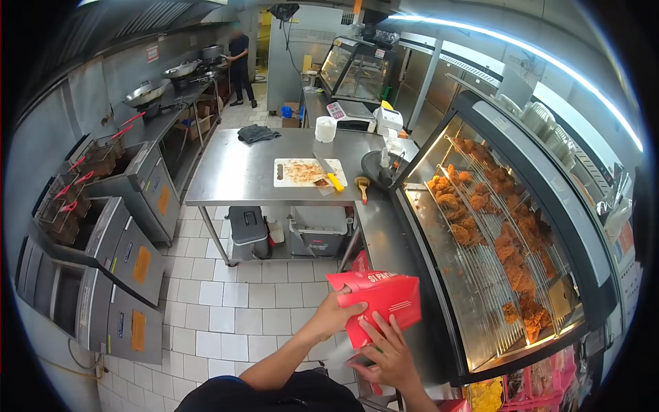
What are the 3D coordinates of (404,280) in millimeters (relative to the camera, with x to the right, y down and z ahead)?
(177, 154, 438)

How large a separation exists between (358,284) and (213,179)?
0.870m

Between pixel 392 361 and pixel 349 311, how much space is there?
0.120m

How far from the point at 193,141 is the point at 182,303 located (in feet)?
4.982

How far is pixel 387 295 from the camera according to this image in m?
0.394

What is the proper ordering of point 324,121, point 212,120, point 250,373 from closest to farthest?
point 250,373
point 324,121
point 212,120

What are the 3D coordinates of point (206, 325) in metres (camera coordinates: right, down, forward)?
(-0.777, 0.736, 1.072)

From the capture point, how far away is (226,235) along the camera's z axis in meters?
1.425

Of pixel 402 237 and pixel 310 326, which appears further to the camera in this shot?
pixel 402 237

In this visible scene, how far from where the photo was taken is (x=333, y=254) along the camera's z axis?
1.366 m

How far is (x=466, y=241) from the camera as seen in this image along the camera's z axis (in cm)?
65.9

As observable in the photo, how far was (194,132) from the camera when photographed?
5.782 feet

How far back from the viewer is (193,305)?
3.733ft

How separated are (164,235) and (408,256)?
5.045ft

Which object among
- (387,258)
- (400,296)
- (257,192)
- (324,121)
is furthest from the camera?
(324,121)

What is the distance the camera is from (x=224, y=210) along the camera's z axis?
66.27 inches

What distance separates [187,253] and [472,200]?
178.3 centimetres

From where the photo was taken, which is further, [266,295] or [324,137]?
[266,295]

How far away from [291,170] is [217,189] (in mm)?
369

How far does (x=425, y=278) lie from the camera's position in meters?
0.658

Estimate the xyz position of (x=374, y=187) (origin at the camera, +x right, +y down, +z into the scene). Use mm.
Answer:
(236, -122, 995)

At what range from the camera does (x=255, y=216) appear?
124.3 centimetres

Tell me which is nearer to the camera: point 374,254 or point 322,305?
point 322,305
